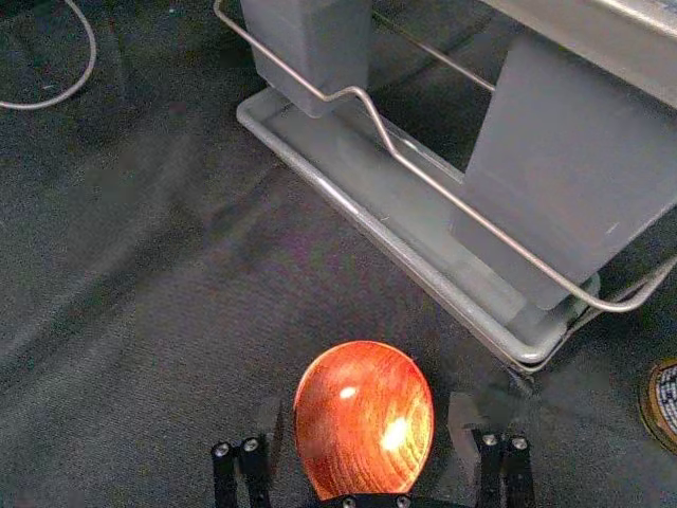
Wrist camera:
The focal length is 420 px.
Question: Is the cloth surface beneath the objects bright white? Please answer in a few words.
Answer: No, it is dark, nearly black.

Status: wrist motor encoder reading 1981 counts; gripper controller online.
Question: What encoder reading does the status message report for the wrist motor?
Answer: The reported wrist motor encoder reading is 1981 counts.

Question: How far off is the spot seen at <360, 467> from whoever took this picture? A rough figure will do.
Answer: 18 cm

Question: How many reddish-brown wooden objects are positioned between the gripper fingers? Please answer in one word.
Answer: One

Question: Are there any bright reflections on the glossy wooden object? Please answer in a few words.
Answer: Yes, bright highlights are visible.

